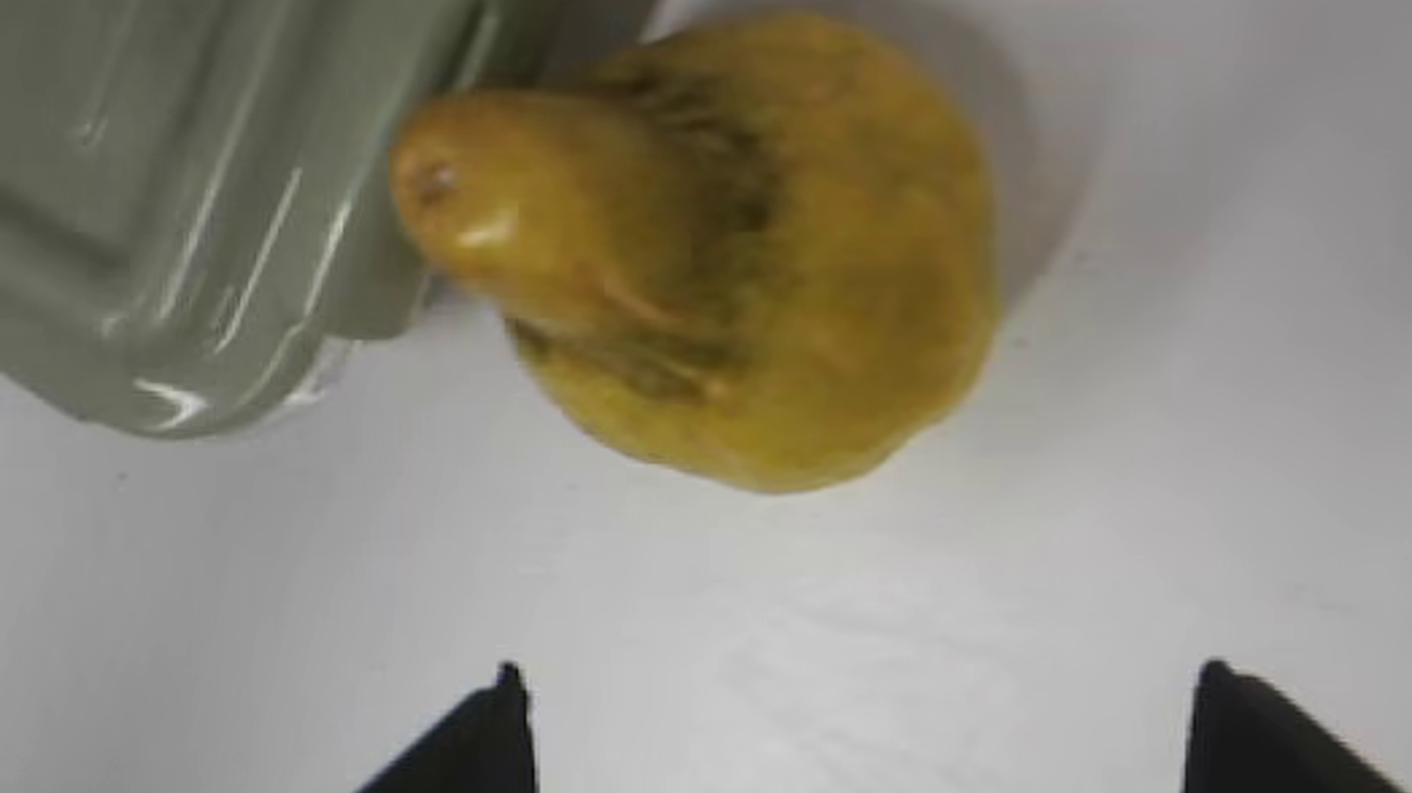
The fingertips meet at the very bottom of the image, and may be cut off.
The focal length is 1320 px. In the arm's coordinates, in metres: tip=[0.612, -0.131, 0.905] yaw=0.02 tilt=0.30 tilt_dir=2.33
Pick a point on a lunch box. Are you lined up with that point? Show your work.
Lunch box: pixel (244, 130)
Going straight down, the gripper lands at: (974, 502)
Gap right in the image ~ -0.097 m
Gap up in the image ~ 0.060 m
Image right, in the arm's axes = (cos(yaw), sin(yaw)) = (cos(0.02), sin(0.02)) = (1.000, 0.020)
Image up, in the arm's axes = (-sin(yaw), cos(yaw)) = (-0.020, 1.000)
Move = gap right * image right + gap up * image up = -0.097 * (1.000, 0.020) + 0.060 * (-0.020, 1.000) = (-0.098, 0.058) m
New position = tip + move = (0.612, -0.131) + (-0.098, 0.058) = (0.514, -0.073) m
Distance to move = sqrt((-0.098)**2 + 0.058**2) = 0.114 m
Lined up (within 0.02 m)? 0.114 >= 0.02, so no
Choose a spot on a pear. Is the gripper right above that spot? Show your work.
Pear: pixel (757, 238)
Going straight down, the gripper lands at: (974, 502)
Gap right in the image ~ -0.022 m
Gap up in the image ~ 0.046 m
Image right, in the arm's axes = (cos(yaw), sin(yaw)) = (cos(0.02), sin(0.02)) = (1.000, 0.020)
Image up, in the arm's axes = (-sin(yaw), cos(yaw)) = (-0.020, 1.000)
Move = gap right * image right + gap up * image up = -0.022 * (1.000, 0.020) + 0.046 * (-0.020, 1.000) = (-0.023, 0.046) m
New position = tip + move = (0.612, -0.131) + (-0.023, 0.046) = (0.589, -0.085) m
Distance to move = sqrt((-0.023)**2 + 0.046**2) = 0.051 m
Lined up (within 0.02 m)? 0.051 >= 0.02, so no
